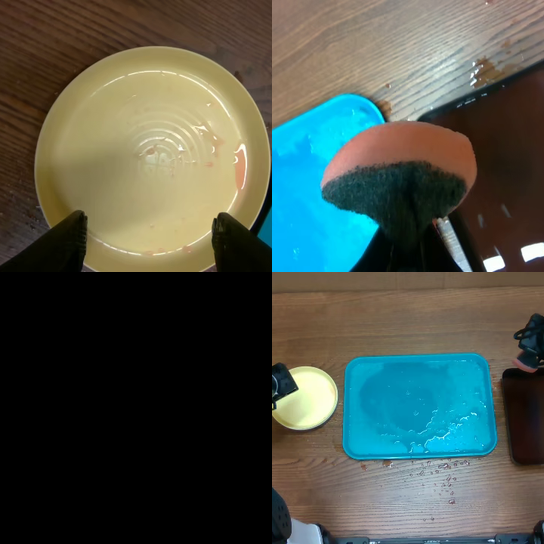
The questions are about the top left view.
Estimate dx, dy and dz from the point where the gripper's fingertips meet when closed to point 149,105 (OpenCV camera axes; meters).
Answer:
(0.007, -0.060, 0.113)

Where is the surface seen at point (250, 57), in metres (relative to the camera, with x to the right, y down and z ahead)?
(0.107, -0.074, 0.222)

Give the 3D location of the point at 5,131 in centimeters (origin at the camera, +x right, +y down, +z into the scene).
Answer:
(-10.8, -0.3, 20.9)

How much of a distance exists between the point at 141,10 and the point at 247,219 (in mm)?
203

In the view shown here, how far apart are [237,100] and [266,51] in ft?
0.222

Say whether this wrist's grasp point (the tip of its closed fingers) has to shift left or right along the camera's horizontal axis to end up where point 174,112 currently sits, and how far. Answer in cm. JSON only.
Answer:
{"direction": "right", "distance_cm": 2.8}

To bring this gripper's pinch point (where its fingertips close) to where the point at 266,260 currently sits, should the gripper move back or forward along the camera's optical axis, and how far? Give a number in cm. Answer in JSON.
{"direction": "back", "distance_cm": 3.7}

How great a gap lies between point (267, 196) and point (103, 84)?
0.605ft

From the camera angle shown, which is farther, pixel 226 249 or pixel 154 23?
pixel 154 23

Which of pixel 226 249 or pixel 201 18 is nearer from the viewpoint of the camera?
pixel 226 249

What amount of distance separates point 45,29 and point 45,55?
0.069ft

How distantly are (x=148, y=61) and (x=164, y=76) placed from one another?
0.018m

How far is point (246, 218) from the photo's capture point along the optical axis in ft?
0.679

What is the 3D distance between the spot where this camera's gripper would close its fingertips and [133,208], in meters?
0.123

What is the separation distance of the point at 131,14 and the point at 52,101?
0.100m

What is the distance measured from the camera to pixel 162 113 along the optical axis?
0.686ft

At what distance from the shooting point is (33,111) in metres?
0.210

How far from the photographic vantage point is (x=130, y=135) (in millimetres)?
210

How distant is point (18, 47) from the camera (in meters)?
0.207

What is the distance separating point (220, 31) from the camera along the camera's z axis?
0.218m

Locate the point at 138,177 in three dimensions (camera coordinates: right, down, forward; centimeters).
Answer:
(0.3, 3.6, 21.4)

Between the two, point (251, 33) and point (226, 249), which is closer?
point (226, 249)

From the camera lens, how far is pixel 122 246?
0.214 meters

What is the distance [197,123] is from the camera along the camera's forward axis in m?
0.211

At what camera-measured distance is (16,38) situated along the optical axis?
0.206m
